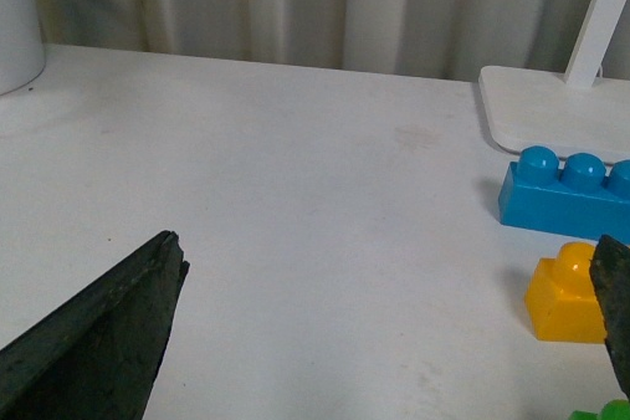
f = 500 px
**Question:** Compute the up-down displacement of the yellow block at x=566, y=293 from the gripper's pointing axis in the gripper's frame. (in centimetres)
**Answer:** down 13.8 centimeters

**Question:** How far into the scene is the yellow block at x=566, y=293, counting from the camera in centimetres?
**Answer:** 27.8 centimeters

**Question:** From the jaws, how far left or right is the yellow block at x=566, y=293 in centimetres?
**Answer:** right 12.0 centimeters

